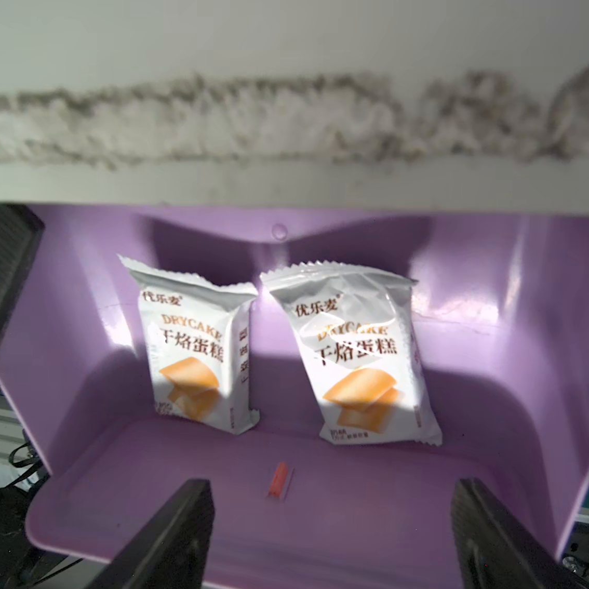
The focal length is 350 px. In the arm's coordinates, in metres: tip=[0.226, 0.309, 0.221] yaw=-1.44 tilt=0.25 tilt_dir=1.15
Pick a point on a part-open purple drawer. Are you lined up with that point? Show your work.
Part-open purple drawer: at (533, 317)
Going straight down, the gripper lands at: (349, 383)
Gap right in the image ≈ 0.071 m
Gap up in the image ≈ 0.031 m
Image right, in the arm's axes = (cos(yaw), sin(yaw)) = (cos(-1.44), sin(-1.44)) = (0.130, -0.991)
Image up, in the arm's axes = (-sin(yaw), cos(yaw)) = (0.991, 0.130)
Move = gap right × image right + gap up × image up = 0.071 × (0.130, -0.991) + 0.031 × (0.991, 0.130) = (0.040, -0.066) m
New position = tip + move = (0.226, 0.309) + (0.040, -0.066) = (0.266, 0.243) m
Distance to move = √(0.040² + (-0.066)²) = 0.077 m
Lined up (within 0.02 m)? 0.077 ≥ 0.02, so no
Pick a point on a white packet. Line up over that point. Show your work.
White packet: at (346, 304)
Going straight down, the gripper lands at: (349, 383)
Gap right in the image ≈ -0.002 m
Gap up in the image ≈ 0.034 m
Image right, in the arm's axes = (cos(yaw), sin(yaw)) = (cos(-1.44), sin(-1.44)) = (0.130, -0.991)
Image up, in the arm's axes = (-sin(yaw), cos(yaw)) = (0.991, 0.130)
Move = gap right × image right + gap up × image up = -0.002 × (0.130, -0.991) + 0.034 × (0.991, 0.130) = (0.033, 0.006) m
New position = tip + move = (0.226, 0.309) + (0.033, 0.006) = (0.259, 0.315) m
Distance to move = √(0.033² + 0.006²) = 0.034 m
Lined up before the move (within 0.02 m)? 0.034 ≥ 0.02, so no
